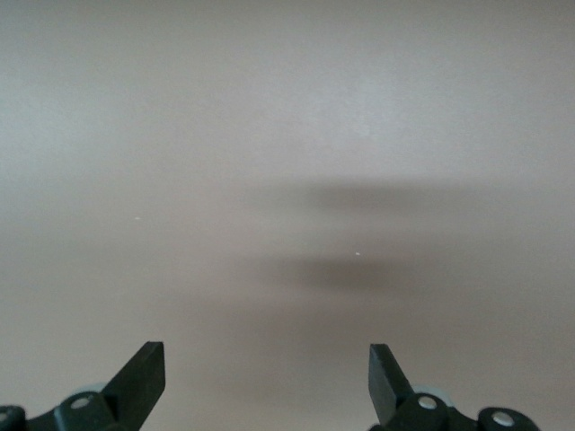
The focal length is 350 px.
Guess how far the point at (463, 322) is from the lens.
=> 0.374 meters
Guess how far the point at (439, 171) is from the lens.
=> 0.346 meters
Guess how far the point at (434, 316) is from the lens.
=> 0.379 meters
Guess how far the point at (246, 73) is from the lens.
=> 0.365 meters
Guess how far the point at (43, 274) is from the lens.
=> 0.484 meters
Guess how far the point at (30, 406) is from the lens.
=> 0.546 meters
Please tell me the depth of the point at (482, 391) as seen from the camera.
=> 0.386 meters
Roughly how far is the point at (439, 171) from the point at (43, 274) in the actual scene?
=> 0.529 meters
